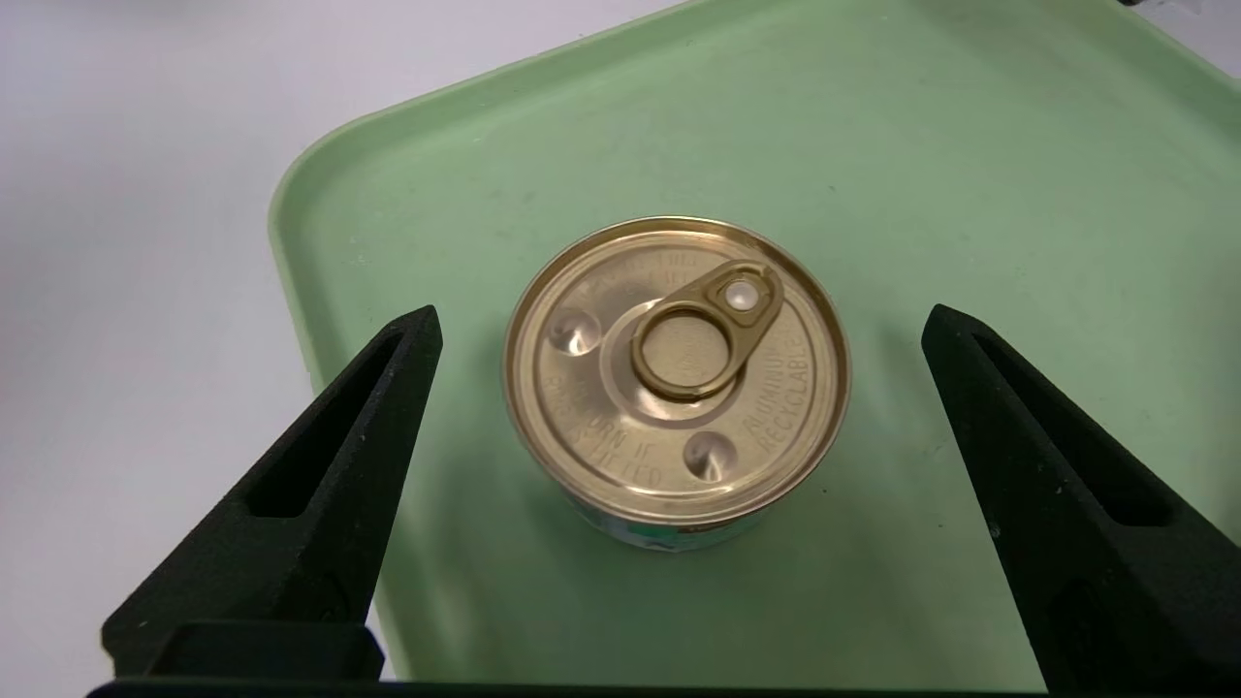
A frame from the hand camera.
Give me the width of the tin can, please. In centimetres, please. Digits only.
6.5
